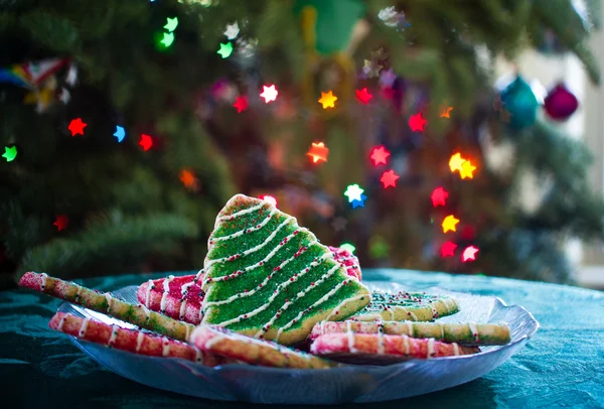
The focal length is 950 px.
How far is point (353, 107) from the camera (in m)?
1.249
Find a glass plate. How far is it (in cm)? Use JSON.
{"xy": [320, 379], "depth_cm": 49.3}
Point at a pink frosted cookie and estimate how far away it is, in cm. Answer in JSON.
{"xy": [131, 338], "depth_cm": 52.6}
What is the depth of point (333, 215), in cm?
135.9
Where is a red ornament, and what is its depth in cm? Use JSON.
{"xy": [561, 103], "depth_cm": 131.5}
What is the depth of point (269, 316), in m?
0.601
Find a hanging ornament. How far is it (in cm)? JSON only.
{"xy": [519, 104], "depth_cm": 128.3}
